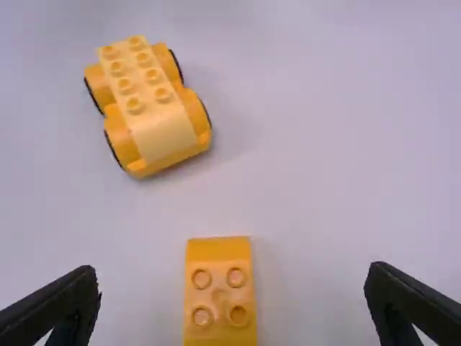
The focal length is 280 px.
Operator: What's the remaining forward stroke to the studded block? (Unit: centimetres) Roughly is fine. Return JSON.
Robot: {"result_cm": 2}
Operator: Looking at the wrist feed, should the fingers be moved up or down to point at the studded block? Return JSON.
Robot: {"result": "down"}
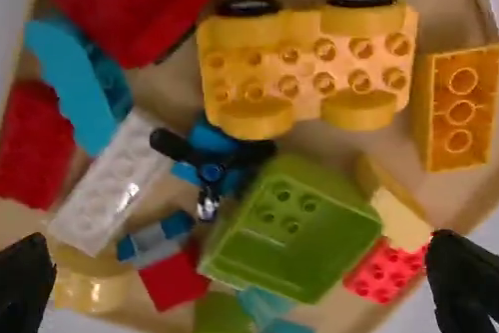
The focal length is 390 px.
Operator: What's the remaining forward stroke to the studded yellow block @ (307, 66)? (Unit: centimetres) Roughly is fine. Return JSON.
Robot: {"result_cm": 9}
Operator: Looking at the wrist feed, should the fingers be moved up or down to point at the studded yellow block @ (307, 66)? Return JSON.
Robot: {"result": "up"}
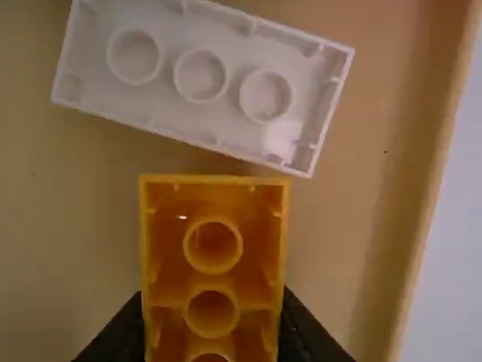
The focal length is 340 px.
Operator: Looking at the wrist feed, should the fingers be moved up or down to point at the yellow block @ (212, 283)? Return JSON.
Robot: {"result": "up"}
